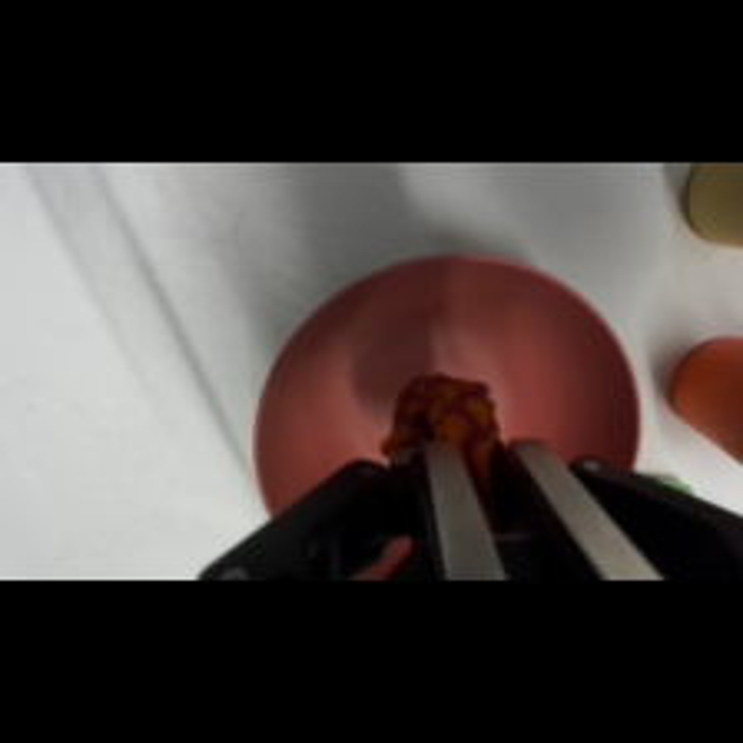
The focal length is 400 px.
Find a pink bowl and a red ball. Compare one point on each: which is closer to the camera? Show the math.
Pink bowl: at (333, 399), depth ≈ 23.0 cm
Red ball: at (442, 409), depth ≈ 13.4 cm
Comparison: 13.4 < 23.0
Answer: red ball
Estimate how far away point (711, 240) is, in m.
0.21
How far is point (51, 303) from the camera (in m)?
0.22
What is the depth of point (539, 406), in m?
0.23
